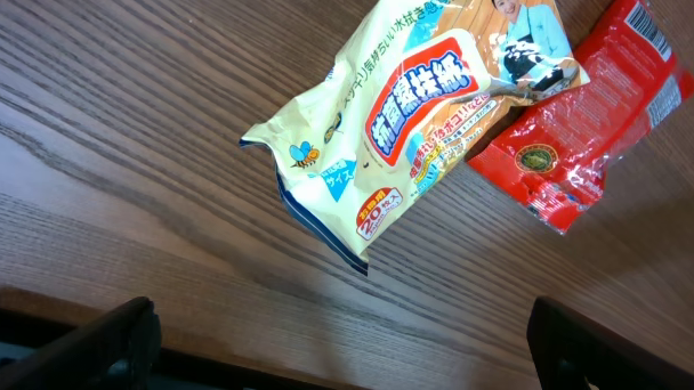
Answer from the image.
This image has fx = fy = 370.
1. Is the gripper on the left-hand side of the yellow snack bag seen at (456, 53)? Reply YES or NO.
YES
2. Which is farther from the fingertips of the gripper in this image, the red packet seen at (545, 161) or the white barcode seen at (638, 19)?
the white barcode
3. Where is the yellow snack bag seen at (456, 53) vertically in the frame compared to the red packet, up or down?
up
4. Suppose the gripper extends 30 centimetres forward. Do the fingertips end up beyond the point level with the yellow snack bag seen at (456, 53)? Reply YES or NO.
YES
